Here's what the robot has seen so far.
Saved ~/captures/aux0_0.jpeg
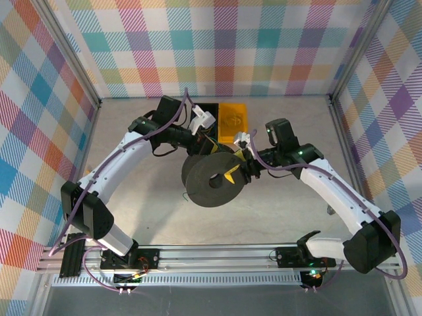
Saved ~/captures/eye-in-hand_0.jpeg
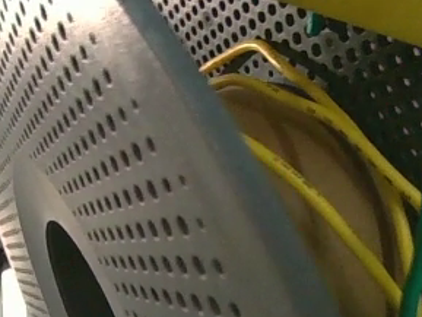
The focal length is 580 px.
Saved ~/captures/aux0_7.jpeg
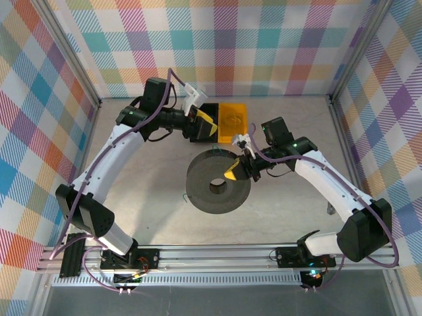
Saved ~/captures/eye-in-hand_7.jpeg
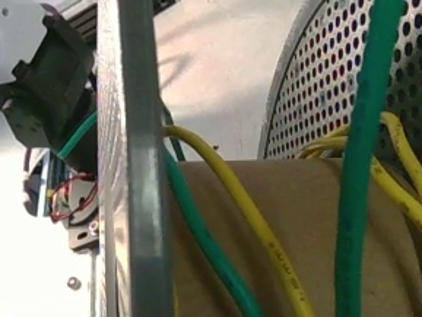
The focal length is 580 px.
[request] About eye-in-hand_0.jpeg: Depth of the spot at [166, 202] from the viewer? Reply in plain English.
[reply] Close to 65 mm.
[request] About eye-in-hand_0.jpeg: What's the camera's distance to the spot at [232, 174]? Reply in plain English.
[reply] 53 mm, roughly.
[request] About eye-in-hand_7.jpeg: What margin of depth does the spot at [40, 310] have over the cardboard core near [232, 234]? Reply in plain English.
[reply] Around 347 mm deeper.
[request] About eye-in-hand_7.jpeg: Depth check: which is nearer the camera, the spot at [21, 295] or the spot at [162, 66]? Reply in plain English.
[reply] The spot at [21, 295] is in front.
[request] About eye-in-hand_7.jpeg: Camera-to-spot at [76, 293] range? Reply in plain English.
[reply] The depth is 461 mm.
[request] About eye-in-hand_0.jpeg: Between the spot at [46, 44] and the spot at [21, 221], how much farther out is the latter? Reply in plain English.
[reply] My estimate is 66 mm.
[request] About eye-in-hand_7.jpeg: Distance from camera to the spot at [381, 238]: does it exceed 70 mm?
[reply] Yep.
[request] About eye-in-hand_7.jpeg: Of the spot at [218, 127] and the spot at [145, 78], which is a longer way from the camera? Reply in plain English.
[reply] The spot at [218, 127] is deeper.
